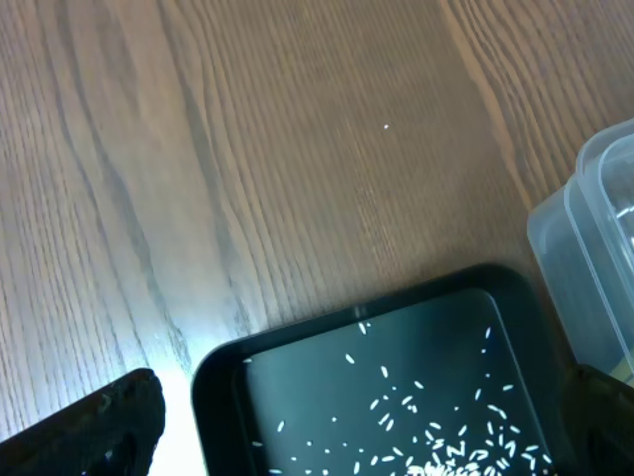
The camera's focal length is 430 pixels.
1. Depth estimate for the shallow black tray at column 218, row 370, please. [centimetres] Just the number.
25.6
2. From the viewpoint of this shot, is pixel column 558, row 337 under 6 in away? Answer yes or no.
no
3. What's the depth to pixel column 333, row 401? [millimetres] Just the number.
255
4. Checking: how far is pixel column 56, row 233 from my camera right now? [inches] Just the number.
11.6
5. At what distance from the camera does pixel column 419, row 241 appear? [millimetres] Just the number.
269
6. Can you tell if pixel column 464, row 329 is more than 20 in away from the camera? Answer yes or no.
no
